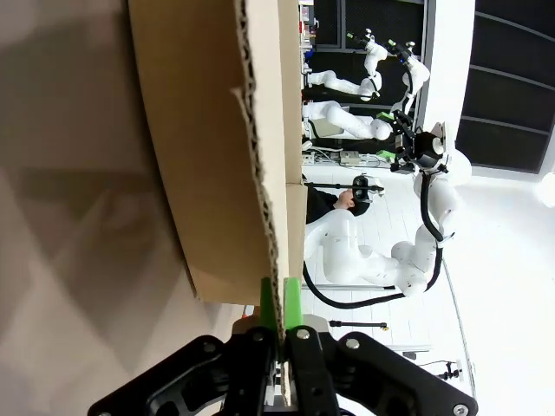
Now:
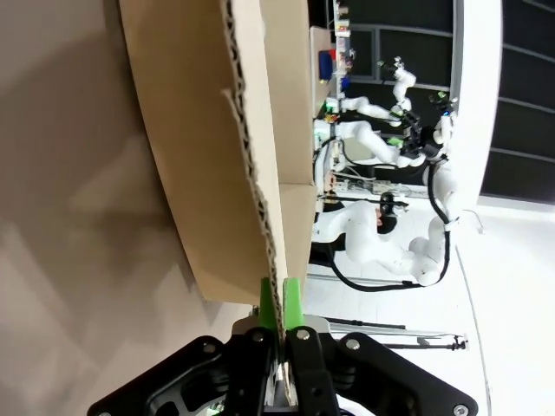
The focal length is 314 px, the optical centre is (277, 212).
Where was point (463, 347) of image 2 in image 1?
[456, 375]
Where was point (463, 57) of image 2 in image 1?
[434, 25]
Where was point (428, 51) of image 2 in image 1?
[397, 18]
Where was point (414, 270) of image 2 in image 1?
[399, 281]
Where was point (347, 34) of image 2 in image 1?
[310, 2]
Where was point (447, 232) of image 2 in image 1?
[439, 249]
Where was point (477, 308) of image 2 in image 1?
[454, 282]
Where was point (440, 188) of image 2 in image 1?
[436, 203]
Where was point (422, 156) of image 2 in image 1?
[417, 167]
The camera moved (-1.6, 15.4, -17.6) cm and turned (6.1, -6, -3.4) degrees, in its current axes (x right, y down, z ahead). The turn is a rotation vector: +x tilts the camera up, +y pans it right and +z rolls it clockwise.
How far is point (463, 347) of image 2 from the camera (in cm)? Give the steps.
In image 1: (456, 375)
Lens distortion: too large to triangulate
Depth: about 77.6 cm
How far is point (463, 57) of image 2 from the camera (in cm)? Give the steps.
In image 1: (434, 25)
Lens distortion: too large to triangulate
Depth: about 347.4 cm
